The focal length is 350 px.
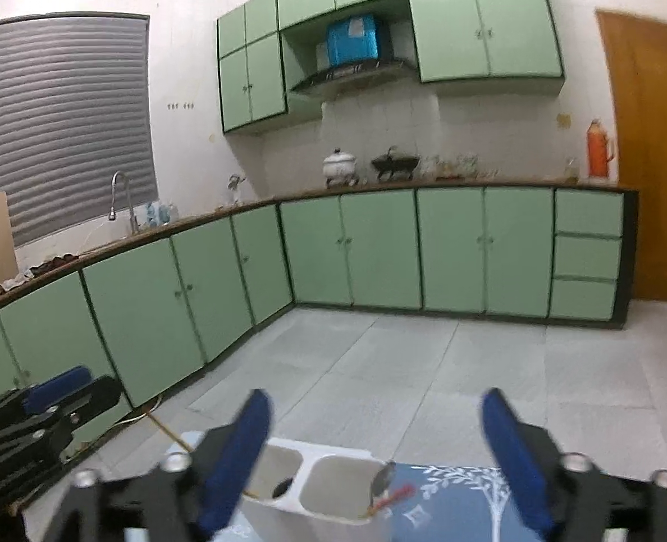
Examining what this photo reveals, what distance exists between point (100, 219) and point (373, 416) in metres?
1.817

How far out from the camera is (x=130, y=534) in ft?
0.974

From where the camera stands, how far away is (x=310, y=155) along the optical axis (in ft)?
8.662

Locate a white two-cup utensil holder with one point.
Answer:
[320,508]

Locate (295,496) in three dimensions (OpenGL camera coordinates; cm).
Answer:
(-3.7, -18.2, -23.8)

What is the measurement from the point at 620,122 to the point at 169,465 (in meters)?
2.469

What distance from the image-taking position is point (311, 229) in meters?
2.186

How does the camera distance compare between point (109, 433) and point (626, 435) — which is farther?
point (109, 433)

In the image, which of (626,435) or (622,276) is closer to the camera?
(626,435)

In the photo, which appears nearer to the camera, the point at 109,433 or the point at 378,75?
the point at 109,433

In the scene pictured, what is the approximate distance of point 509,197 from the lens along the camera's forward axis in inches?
60.03

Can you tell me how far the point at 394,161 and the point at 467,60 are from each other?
75.5 centimetres

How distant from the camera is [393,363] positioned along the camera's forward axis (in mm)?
1546

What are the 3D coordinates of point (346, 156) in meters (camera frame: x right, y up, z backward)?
(0.069, 0.752, -2.188)

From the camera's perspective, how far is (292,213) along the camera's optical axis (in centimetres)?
222.5

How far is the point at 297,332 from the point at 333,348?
1.079 feet

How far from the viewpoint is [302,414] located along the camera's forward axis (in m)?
1.291

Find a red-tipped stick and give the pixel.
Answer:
(396, 495)

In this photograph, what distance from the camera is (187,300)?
63.80 inches
